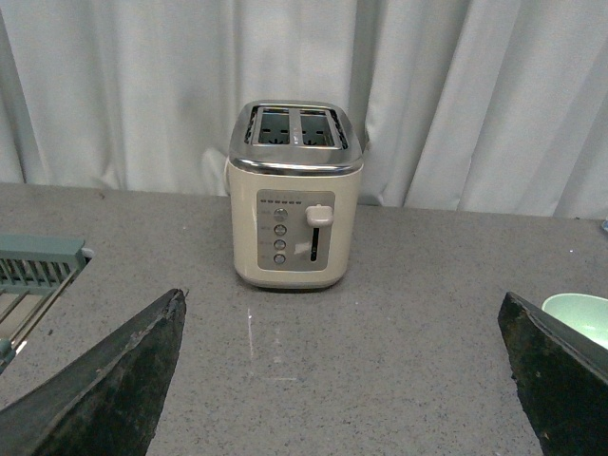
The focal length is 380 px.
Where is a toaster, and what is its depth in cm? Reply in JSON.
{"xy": [294, 165], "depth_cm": 38.8}
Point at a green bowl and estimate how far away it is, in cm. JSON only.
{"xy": [583, 313], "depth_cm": 43.9}
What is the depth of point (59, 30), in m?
0.561
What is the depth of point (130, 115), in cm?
63.5
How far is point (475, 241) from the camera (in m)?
0.628
